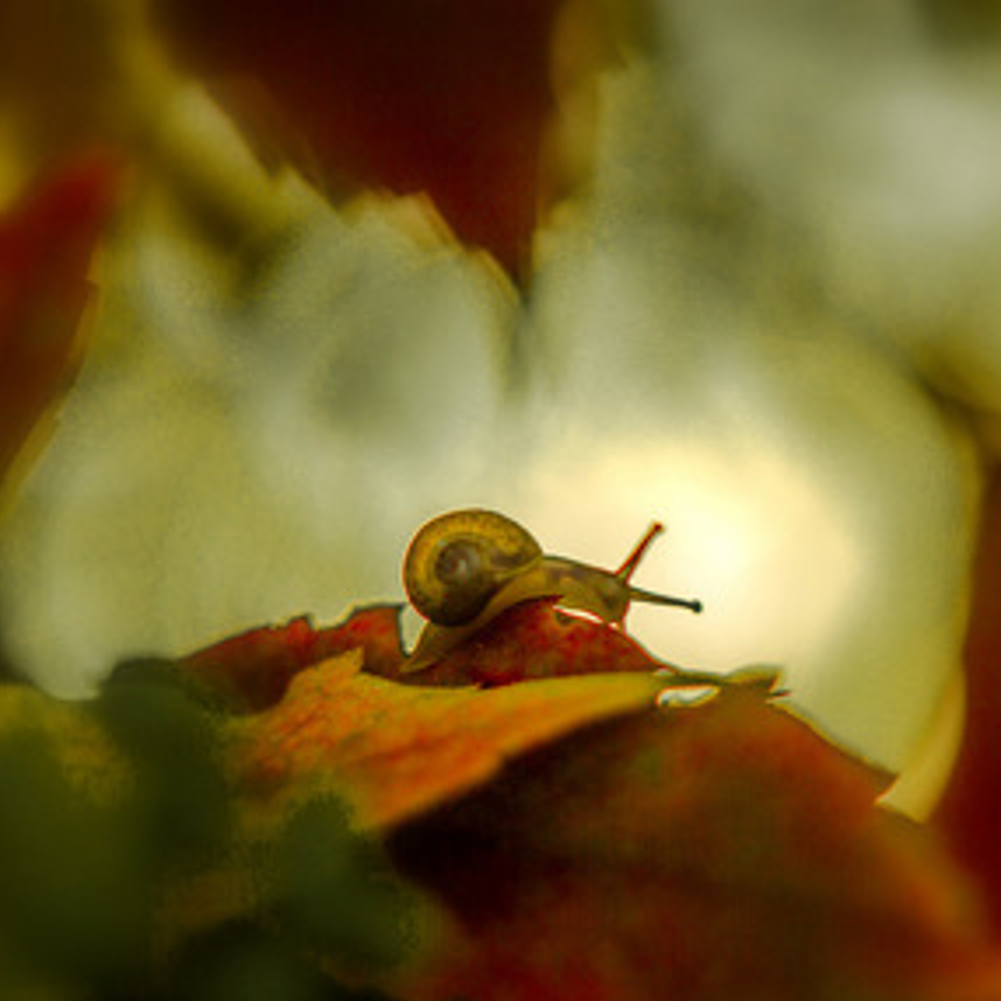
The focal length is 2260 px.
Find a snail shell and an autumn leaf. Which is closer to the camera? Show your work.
Snail shell: at (463, 565), depth ≈ 17.4 cm
Autumn leaf: at (687, 897), depth ≈ 14.5 cm
Depths: 14.5 < 17.4
Closer: autumn leaf
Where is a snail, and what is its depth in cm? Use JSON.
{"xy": [505, 579], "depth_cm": 17.5}
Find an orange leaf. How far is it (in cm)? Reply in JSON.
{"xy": [411, 736], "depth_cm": 14.4}
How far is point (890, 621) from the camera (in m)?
0.195
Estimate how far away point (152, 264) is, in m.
0.190
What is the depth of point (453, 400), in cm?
19.3
